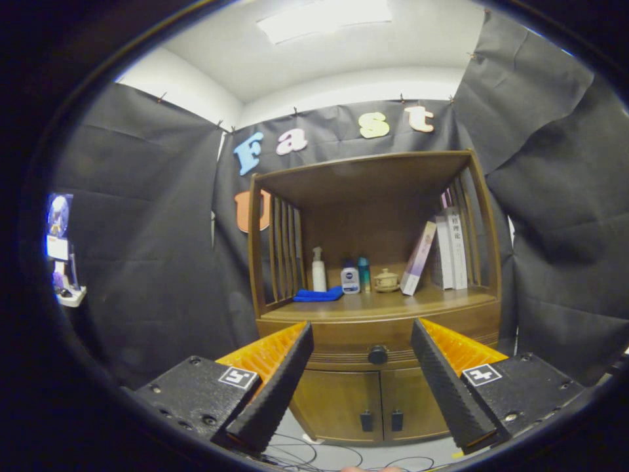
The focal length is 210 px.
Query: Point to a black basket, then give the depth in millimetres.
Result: I can't find the black basket in this picture.
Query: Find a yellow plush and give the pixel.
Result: I'd need a view that shows the yellow plush, and this one doesn't.
Query: Any white spray bottle in view? Reply YES or NO.
Result: YES
Query: Give me the direct distance from the spot at (354, 347) to the spot at (242, 331). Answer in a sentence.
Result: From the spot at (354, 347) to the spot at (242, 331) it is 1078 mm.
Query: Find the wooden cabinet. Give the pixel, then the depth in millimetres.
Result: (375, 288), 681 mm
Query: Can you tell me which is farther away, the drawer or the spot at (458, 276)? Answer in a sentence.
Result: Of the drawer and the spot at (458, 276), the one farther from the camera is the spot at (458, 276).
